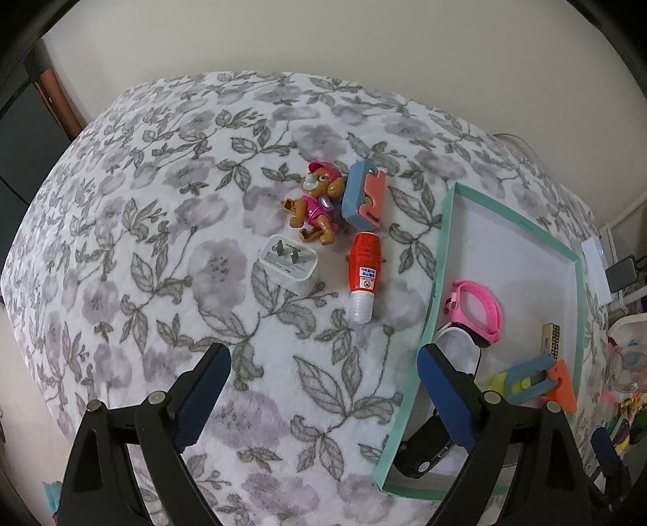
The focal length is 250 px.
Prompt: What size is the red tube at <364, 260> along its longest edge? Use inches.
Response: 3.0in.

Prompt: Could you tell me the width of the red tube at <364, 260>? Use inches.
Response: 1.0in.

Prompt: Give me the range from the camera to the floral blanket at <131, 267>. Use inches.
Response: 8.5in.

